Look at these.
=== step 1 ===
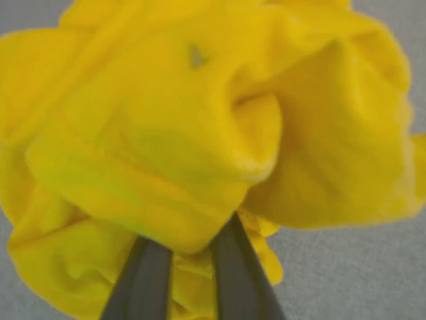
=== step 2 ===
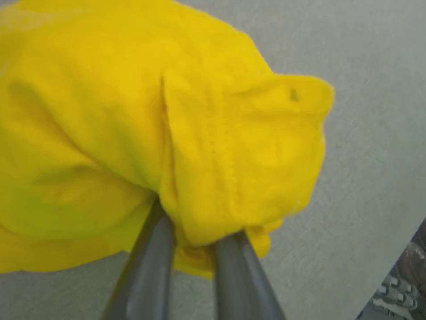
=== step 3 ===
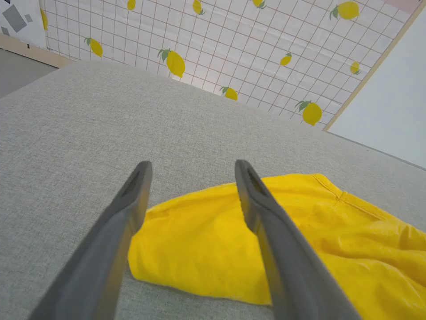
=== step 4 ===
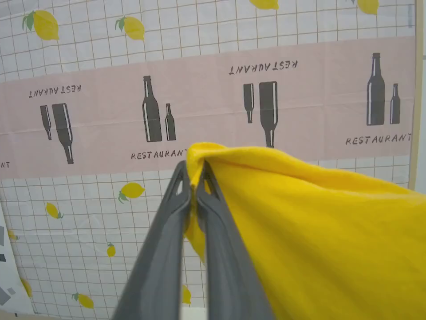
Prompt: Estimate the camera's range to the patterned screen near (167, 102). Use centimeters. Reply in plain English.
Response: Along the camera's viewing axis, the patterned screen near (167, 102) is 59.1cm out.

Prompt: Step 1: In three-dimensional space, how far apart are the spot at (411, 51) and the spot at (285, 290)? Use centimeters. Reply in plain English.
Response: distance from the spot at (411, 51) to the spot at (285, 290) is roughly 18.9cm

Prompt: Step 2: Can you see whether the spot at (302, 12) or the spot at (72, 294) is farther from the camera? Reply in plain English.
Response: Comparing how far the spot at (302, 12) and the spot at (72, 294) are from the camera, the farther is the spot at (302, 12).

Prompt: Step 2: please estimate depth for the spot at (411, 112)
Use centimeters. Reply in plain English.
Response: The spot at (411, 112) lies at roughly 25.3cm from the camera.

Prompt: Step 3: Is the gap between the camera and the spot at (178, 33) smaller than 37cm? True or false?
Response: False.

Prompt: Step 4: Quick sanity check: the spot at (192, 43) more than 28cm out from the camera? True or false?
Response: True.

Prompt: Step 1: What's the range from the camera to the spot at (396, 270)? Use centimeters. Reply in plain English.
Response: The distance from the camera to the spot at (396, 270) is 13.8cm.

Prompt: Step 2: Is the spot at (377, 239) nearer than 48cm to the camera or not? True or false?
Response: True.

